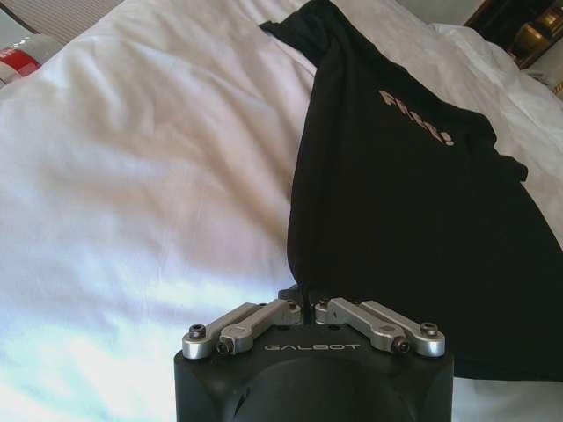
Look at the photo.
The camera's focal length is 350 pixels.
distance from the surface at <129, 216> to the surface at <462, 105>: 879 millimetres
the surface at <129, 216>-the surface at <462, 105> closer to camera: the surface at <129, 216>
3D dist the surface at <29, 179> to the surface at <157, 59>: 187 millimetres
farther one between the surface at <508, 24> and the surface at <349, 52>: the surface at <508, 24>
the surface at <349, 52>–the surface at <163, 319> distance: 439 millimetres
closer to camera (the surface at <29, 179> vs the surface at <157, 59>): the surface at <29, 179>
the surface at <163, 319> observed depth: 202 millimetres
